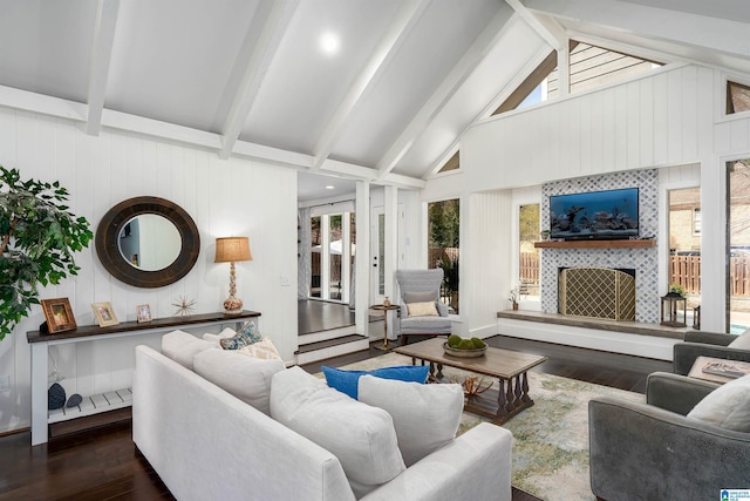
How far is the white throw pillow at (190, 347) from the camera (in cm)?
239.4
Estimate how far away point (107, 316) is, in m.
3.27
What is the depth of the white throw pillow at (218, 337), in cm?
281.0
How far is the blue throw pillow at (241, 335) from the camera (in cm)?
269.6
